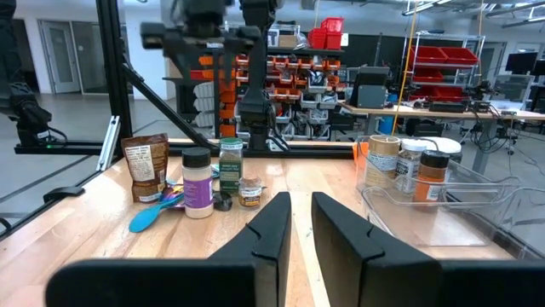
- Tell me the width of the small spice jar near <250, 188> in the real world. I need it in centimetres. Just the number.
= 4.0
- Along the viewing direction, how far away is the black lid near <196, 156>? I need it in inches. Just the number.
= 16.5
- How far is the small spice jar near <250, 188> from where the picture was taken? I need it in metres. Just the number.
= 0.471
